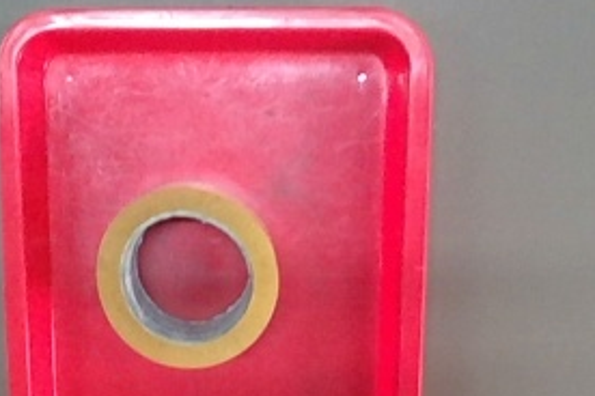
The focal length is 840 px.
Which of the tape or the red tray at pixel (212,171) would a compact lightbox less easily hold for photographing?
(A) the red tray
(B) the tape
A
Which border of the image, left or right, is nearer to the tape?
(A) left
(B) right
A
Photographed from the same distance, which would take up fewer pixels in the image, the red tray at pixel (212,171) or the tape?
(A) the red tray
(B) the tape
B
